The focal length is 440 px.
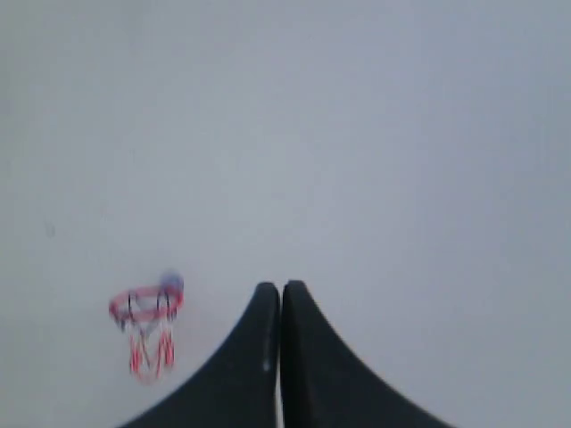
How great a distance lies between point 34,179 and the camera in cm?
73.6

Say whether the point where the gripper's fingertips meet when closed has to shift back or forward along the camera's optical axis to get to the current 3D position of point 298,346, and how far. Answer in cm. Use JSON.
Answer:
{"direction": "back", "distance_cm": 3.6}

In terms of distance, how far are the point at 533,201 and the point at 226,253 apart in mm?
456

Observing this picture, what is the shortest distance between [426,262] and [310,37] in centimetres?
37.8

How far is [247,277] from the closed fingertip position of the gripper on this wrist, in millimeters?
578

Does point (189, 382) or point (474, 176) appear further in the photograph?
point (474, 176)

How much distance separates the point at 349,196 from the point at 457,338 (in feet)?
0.839

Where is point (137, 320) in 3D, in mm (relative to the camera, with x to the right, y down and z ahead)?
(-213, 181, 645)

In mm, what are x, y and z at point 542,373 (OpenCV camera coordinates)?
(363, 248, 623)

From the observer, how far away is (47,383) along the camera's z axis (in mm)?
737

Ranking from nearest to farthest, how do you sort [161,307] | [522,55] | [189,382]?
[189,382]
[522,55]
[161,307]

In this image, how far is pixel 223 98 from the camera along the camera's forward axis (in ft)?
2.251

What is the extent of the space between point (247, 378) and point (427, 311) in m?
0.628

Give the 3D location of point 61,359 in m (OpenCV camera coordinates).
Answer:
(-0.368, 0.270, 0.733)

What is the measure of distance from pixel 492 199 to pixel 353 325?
0.273 m

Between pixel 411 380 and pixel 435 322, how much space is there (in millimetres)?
93

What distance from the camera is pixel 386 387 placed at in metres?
0.069

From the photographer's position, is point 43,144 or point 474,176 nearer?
point 474,176

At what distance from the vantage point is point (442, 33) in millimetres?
641

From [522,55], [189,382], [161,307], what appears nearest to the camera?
[189,382]

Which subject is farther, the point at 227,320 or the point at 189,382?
the point at 227,320

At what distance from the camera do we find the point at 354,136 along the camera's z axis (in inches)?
25.98

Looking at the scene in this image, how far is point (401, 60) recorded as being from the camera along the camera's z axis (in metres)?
0.650

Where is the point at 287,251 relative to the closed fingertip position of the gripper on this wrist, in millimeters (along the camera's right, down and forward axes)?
(6, 52, 555)

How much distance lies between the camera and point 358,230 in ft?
2.158

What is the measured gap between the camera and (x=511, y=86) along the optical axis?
630 mm

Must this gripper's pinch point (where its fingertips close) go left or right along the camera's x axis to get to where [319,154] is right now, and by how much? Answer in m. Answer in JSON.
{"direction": "right", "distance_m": 0.055}
